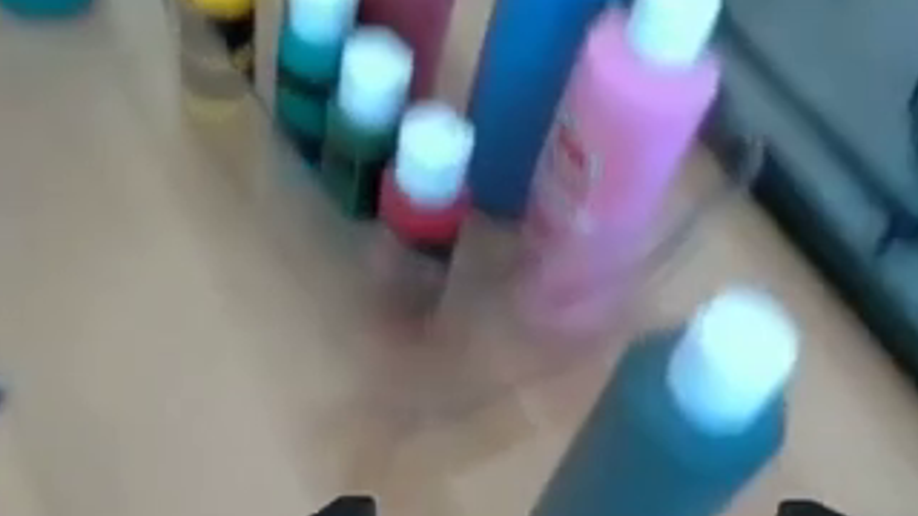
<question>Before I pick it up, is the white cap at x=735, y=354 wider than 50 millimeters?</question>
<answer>No</answer>
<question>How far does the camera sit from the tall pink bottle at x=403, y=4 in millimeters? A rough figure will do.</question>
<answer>424</answer>
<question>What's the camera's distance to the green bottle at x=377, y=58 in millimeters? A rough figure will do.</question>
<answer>349</answer>
